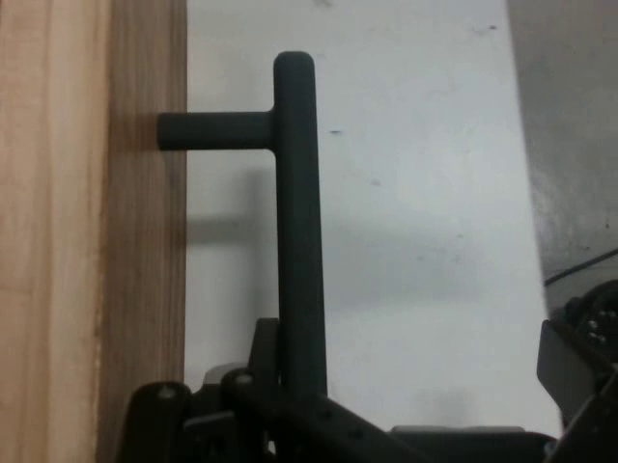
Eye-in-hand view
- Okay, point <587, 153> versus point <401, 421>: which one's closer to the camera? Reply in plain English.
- Between point <401, 421> and point <587, 153>, the nearer to the camera turns out to be point <401, 421>.
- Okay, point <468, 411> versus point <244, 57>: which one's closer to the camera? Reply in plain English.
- Between point <244, 57> and point <468, 411>, the nearer to the camera turns out to be point <468, 411>.
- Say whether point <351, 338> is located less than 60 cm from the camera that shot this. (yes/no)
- Yes.
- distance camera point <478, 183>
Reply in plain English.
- Relative to the camera, point <478, 183> sits at a depth of 27.1 cm.
